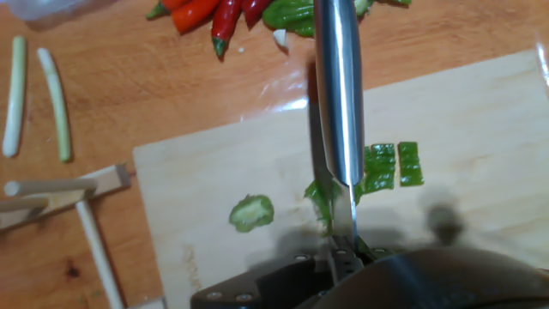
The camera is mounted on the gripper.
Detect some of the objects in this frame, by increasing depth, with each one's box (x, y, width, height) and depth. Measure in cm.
- green pepper piece: [363, 172, 32, 22]; 30.5 cm
- green pepper: [398, 142, 26, 44]; 30.6 cm
- green pepper: [361, 144, 34, 50]; 30.6 cm
- green pepper piece: [365, 146, 10, 27]; 30.6 cm
- green pepper piece: [371, 144, 25, 28]; 30.6 cm
- green pepper piece: [304, 179, 37, 58]; 30.8 cm
- green pepper piece: [229, 195, 45, 38]; 30.8 cm
- wooden cutting board: [134, 52, 415, 256]; 30.9 cm
- red chili pepper: [211, 0, 33, 58]; 32.2 cm
- green pepper piece: [287, 19, 28, 18]; 32.7 cm

